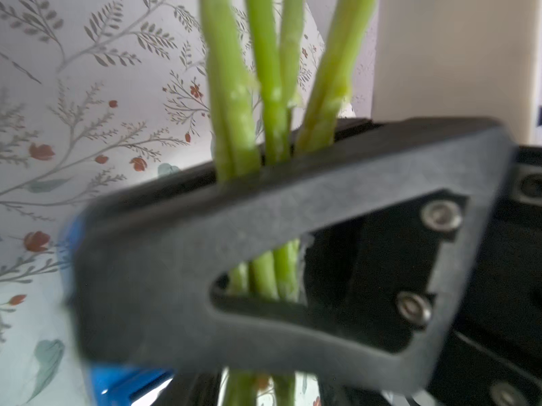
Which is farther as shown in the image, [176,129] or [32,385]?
[176,129]

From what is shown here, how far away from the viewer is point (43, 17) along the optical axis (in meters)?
0.154

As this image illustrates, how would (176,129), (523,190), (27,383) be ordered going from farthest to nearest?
(176,129), (27,383), (523,190)

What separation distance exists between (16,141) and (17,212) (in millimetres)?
40

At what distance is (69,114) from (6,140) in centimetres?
3.5

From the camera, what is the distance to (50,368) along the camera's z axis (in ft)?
0.433

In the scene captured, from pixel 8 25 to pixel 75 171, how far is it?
3.55 inches

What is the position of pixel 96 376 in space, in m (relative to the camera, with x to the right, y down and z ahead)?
(-0.108, 0.101, 0.144)

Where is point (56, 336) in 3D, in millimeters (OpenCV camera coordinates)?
(-125, 73, 135)

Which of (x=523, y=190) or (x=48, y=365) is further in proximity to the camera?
(x=48, y=365)

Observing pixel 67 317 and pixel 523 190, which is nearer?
pixel 523 190

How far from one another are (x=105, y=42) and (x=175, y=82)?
0.177 ft

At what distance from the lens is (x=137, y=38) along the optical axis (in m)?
0.193

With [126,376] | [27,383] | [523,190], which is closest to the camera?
[523,190]

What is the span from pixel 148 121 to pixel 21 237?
0.354ft

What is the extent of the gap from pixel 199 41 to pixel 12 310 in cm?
24.6

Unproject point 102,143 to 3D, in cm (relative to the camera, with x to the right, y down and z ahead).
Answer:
(-12.0, -4.0, 16.5)

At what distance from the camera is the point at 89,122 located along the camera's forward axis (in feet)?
0.531

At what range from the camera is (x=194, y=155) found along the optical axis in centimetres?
21.1

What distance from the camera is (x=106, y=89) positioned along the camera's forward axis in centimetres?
17.2

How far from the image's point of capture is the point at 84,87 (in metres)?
0.163

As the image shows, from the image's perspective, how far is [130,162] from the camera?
0.175 meters

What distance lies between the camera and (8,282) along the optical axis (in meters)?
0.127
